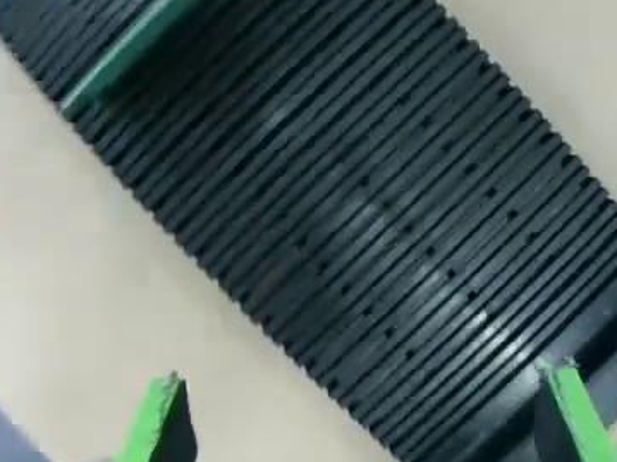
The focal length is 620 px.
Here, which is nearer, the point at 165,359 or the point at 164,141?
the point at 164,141

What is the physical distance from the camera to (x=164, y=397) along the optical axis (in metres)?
0.14

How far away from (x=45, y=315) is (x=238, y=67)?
0.18 meters

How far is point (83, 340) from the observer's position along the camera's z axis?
0.34 m

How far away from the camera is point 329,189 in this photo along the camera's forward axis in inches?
11.97

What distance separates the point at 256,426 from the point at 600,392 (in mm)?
183

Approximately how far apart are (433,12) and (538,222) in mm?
119

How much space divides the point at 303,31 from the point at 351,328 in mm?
150

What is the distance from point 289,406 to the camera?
32.9cm

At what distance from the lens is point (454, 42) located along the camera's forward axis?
0.29 meters

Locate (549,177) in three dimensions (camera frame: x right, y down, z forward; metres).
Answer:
(0.122, -0.027, 0.300)

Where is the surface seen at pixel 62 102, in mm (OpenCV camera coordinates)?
(-132, -67, 311)

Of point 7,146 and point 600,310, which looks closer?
point 600,310

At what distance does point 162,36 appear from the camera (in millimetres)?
301

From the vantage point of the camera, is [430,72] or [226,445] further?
[226,445]

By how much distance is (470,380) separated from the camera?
0.31 m

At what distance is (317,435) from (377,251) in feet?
0.36

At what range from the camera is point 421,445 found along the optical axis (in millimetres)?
313

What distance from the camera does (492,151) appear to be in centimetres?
29.8

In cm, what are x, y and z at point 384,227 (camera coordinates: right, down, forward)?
(3.7, -0.2, 30.4)

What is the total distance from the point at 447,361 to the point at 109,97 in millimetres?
221
